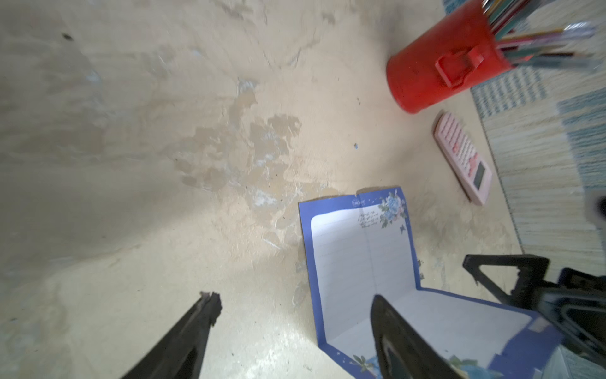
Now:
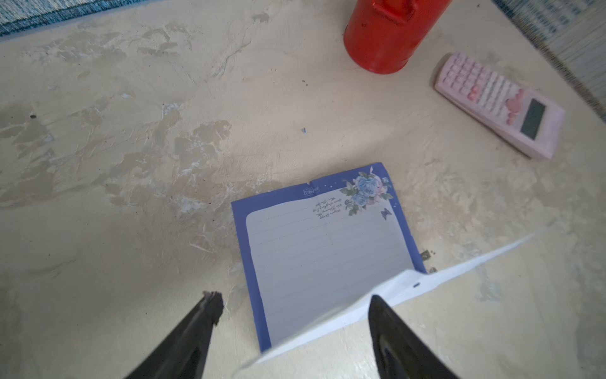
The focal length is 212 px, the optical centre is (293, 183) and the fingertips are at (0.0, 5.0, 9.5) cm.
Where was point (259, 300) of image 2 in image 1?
[318, 296]
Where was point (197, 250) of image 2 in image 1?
[269, 246]
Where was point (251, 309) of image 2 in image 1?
[311, 304]
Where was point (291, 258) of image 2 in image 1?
[342, 260]
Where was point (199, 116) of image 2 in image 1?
[273, 105]
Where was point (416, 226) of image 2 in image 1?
[416, 241]
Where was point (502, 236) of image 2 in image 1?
[454, 253]
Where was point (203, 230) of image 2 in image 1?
[275, 227]
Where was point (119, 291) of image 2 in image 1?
[192, 284]
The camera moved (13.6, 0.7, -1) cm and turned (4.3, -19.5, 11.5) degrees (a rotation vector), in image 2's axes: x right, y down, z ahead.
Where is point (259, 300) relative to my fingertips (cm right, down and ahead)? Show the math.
Match in image 1: (318, 296)
Lens distortion: small
With the camera's turn undone = (318, 296) rotated by (-4.3, 19.5, -11.5) degrees = (430, 317)
Parallax in x = 430 - 259 = 171 px
Pixels from centre = 430 - 293 = 137 px
Depth = (focal length * move right - pixels from centre * move ahead) / parallax = (212 * 13.6 - 137 * (-1)) / 171 = (2883.2 - (-137)) / 171 = 3020.2 / 171 = 17.7 cm
Right of the camera: about -2.8 cm
Down from the camera: about 9.1 cm
Offset = (right, down, depth) - fingertips = (-2.8, 9.1, 17.7) - (0.0, 5.0, 9.5) = (-2.8, 4.1, 8.2) cm
Between the fingers? no
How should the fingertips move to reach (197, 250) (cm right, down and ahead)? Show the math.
Match in image 1: (269, 246)
Lens distortion: small
With the camera's turn undone = (269, 246) rotated by (-4.3, 19.5, -11.5) degrees = (358, 262)
Parallax in x = 358 - 197 = 161 px
Pixels from centre = 358 - 293 = 65 px
Depth = (focal length * move right - pixels from centre * move ahead) / parallax = (212 * 13.6 - 65 * (-1)) / 161 = (2883.2 - (-65)) / 161 = 2948.2 / 161 = 18.3 cm
Right of the camera: about -8.3 cm
Down from the camera: about 5.4 cm
Offset = (right, down, depth) - fingertips = (-8.3, 5.4, 18.3) - (0.0, 5.0, 9.5) = (-8.3, 0.4, 8.8) cm
Between the fingers? no
